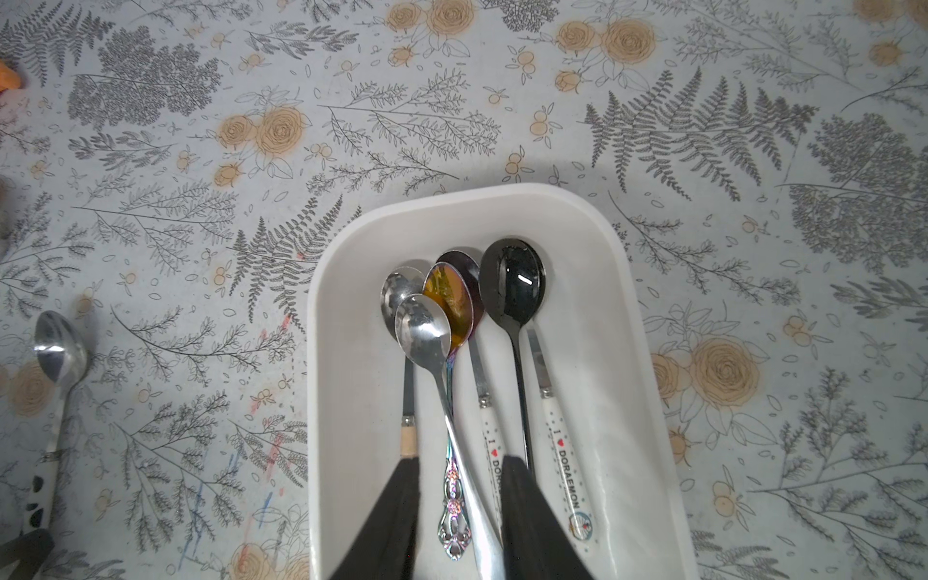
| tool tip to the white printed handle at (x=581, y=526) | 13.3 centimeters |
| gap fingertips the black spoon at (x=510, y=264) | 13.2 centimeters |
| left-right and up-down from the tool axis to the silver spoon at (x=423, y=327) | 2.4 centimeters to the left, 2.4 centimeters down |
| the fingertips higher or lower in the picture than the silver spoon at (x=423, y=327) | lower |
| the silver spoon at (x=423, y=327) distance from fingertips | 11.6 centimeters |
